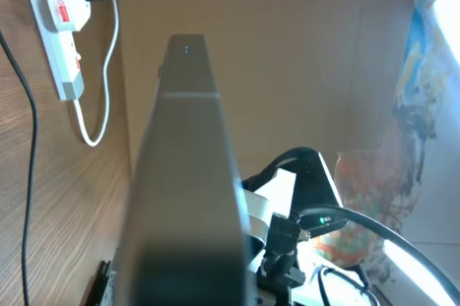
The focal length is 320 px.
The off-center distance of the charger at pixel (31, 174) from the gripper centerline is 180 mm to the left.
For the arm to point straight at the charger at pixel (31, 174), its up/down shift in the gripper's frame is 89 mm down.
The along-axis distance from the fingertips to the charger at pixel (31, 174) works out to 259 mm.
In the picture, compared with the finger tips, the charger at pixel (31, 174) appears higher.
